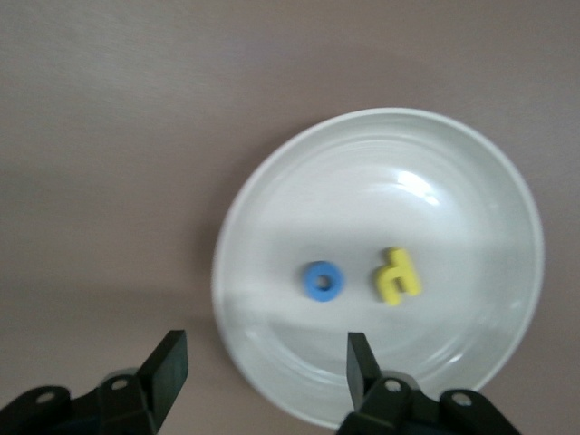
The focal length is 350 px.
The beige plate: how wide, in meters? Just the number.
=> 0.20
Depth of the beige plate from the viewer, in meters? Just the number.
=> 0.22
